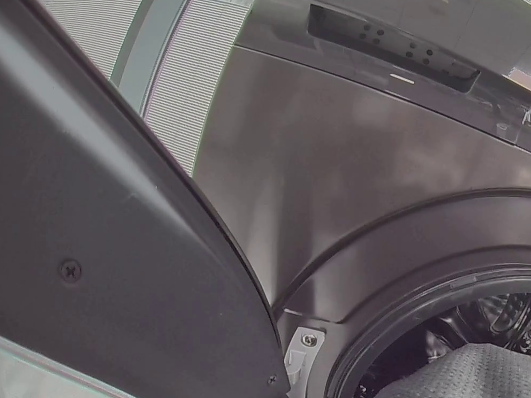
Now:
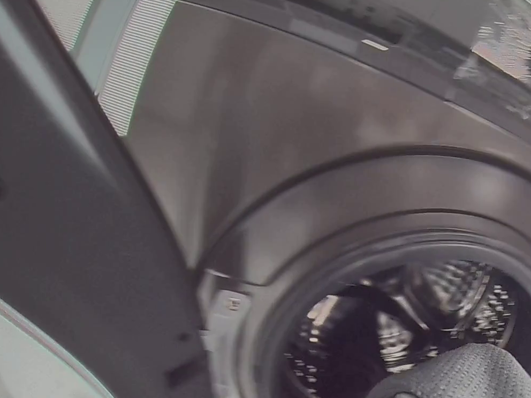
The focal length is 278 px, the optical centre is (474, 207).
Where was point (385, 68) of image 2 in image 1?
[454, 115]
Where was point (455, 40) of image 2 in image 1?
[515, 84]
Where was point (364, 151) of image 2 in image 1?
[437, 196]
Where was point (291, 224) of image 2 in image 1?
[366, 266]
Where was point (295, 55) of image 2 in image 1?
[367, 105]
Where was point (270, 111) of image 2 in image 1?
[344, 159]
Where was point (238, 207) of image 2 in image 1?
[314, 251]
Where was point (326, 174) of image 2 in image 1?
[400, 218]
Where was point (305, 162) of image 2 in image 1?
[381, 209]
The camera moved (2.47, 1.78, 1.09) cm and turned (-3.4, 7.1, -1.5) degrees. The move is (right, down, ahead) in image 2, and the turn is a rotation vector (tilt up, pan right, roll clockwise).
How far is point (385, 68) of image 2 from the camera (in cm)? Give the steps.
In image 1: (454, 115)
Lens distortion: too large to triangulate
Depth ≈ 16.9 cm
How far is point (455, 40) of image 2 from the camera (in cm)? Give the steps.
In image 1: (515, 84)
Lens distortion: too large to triangulate
Depth ≈ 17.6 cm
